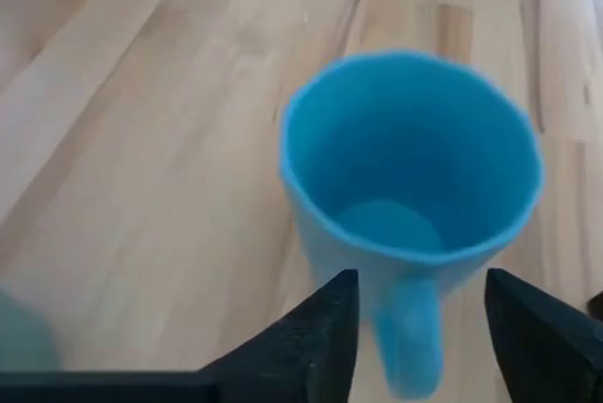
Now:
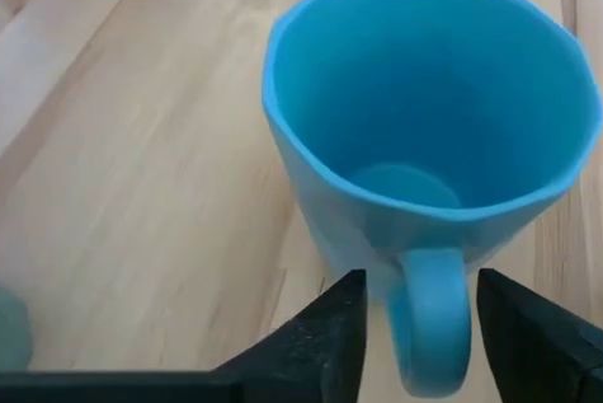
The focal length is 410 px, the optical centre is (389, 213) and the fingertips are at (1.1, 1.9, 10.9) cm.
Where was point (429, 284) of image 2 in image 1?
[414, 310]
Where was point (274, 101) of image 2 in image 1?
[287, 163]
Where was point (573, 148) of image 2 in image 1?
[521, 201]
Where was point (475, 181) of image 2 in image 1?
[449, 218]
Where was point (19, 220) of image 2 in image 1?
[45, 248]
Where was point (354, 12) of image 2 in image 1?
[352, 88]
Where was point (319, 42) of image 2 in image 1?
[323, 113]
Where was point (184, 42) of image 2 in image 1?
[191, 85]
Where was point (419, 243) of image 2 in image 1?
[402, 279]
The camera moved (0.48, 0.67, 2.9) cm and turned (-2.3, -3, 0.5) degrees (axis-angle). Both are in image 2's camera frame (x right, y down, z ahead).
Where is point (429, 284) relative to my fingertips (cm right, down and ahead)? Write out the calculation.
Same point in image 1: (414, 310)
Lens distortion: small
With the camera's turn undone = (414, 310) rotated by (2.3, 3, -0.5) degrees = (436, 293)
Parallax in y = 293 - 284 = 9 px, too small to triangulate
Depth: about 8.8 cm
Right of the camera = (x - centre x) * depth / focal length = (429 - 389) * 8.8 / 410 = 0.9 cm
Down from the camera = (y - centre y) * depth / focal length = (284 - 213) * 8.8 / 410 = 1.5 cm
From the fingertips = (right, down, depth) - fingertips = (0.9, 1.5, 8.8) - (1.1, 1.9, 10.9) = (-0.2, -0.4, -2.1) cm
Between the fingers? maybe
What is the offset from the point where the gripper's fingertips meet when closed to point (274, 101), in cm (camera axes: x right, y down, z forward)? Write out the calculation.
Same point in image 1: (287, 163)
Lens distortion: small
With the camera's turn undone = (287, 163) rotated by (2.3, 3, -0.5) degrees = (309, 148)
Parallax in y = 148 - 101 = 47 px
Pixels from centre = 148 - 213 = -65 px
Depth = (focal length * move down - pixels from centre * move ahead) / parallax = (410 * 0.67 - (-65) * 2.9) / 47 = (274.7 - (-188.5)) / 47 = 463.2 / 47 = 9.9 cm
Right of the camera = (x - centre x) * depth / focal length = (274 - 389) * 9.9 / 410 = -2.8 cm
Down from the camera = (y - centre y) * depth / focal length = (101 - 213) * 9.9 / 410 = -2.7 cm
From the fingertips = (right, down, depth) - fingertips = (-2.8, -2.7, 9.9) - (1.1, 1.9, 10.9) = (-3.9, -4.6, -1.0) cm
Between the fingers? no
